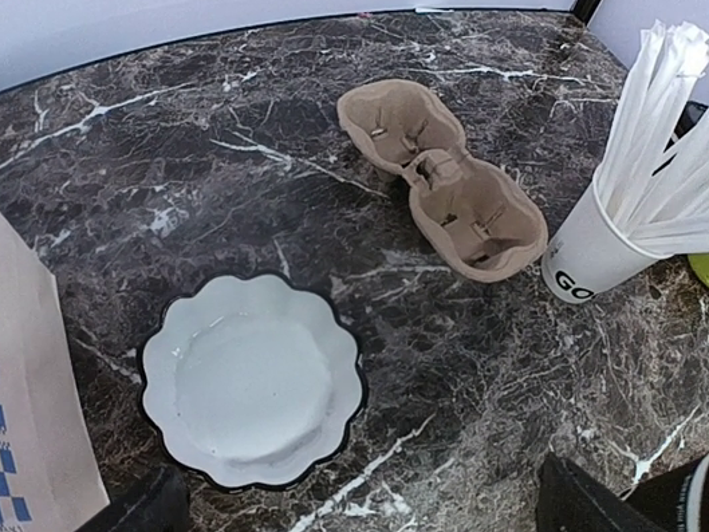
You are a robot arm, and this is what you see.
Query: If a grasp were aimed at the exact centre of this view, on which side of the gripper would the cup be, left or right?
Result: right
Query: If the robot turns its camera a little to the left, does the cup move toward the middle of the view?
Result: no
